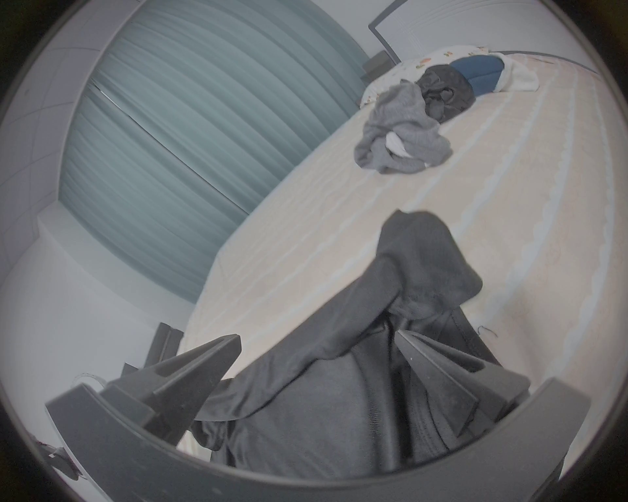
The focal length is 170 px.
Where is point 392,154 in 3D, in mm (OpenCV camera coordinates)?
(146, -177, 268)

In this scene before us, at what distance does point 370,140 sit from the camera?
0.319 m

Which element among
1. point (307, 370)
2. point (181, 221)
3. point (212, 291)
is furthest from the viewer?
point (181, 221)

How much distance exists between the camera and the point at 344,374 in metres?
0.138

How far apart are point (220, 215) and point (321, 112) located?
1.242 m

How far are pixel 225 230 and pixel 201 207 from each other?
0.315 metres

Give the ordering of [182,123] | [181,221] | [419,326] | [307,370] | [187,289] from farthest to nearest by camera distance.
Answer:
[187,289], [181,221], [182,123], [307,370], [419,326]

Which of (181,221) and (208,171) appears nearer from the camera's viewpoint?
(208,171)

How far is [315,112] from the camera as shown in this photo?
1090 mm

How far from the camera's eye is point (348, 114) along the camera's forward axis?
1147mm

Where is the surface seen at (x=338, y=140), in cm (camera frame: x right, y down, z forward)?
(12.1, -52.4, 71.6)

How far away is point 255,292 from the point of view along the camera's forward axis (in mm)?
379

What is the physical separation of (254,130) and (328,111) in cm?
59.5

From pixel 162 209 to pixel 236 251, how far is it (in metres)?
1.266

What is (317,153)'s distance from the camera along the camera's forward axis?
85.7 cm

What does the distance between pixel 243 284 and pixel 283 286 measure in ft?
0.701

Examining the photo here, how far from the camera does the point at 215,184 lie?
4.193 ft

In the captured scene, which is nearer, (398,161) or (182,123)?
(398,161)

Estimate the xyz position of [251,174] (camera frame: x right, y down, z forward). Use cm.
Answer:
(-51.4, -63.7, 129.7)

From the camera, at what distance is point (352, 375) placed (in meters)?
0.133

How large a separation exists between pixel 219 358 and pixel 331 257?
0.715ft

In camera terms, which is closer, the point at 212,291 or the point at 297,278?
the point at 297,278

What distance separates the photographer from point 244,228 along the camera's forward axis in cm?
102.6
